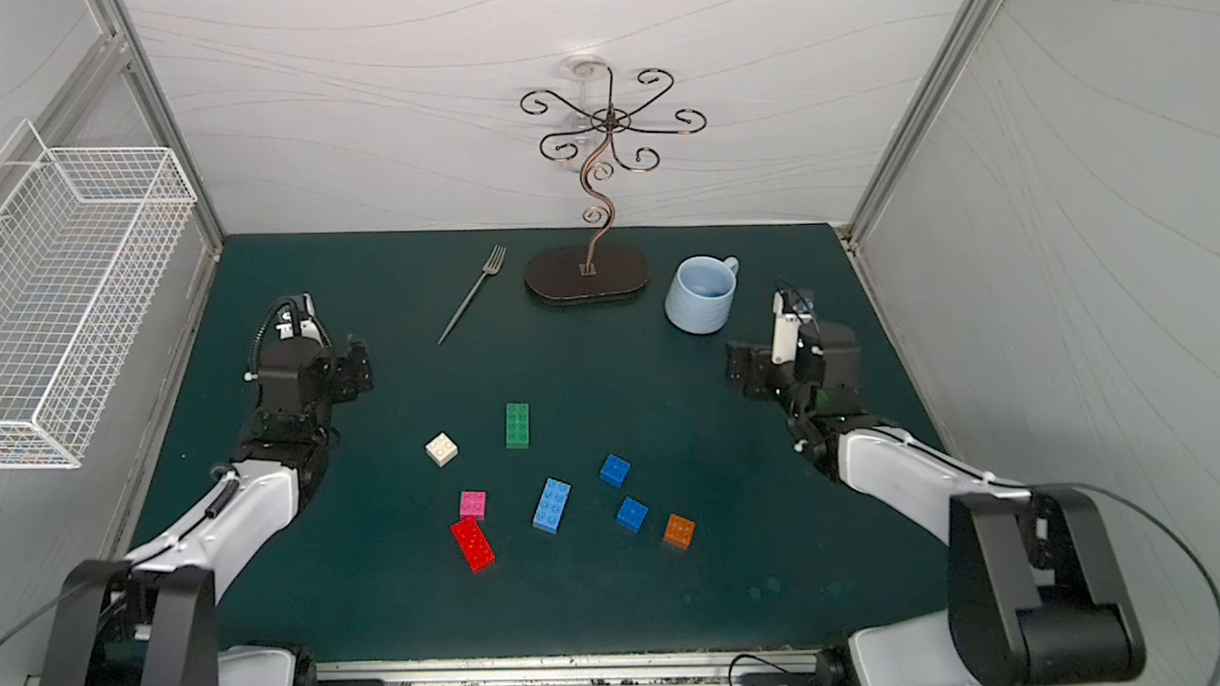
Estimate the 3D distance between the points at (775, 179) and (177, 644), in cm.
109.6
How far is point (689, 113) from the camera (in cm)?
92.8
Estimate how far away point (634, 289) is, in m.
1.114
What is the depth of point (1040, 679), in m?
0.438
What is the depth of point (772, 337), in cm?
84.5
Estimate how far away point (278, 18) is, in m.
0.948
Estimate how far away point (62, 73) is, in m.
0.846
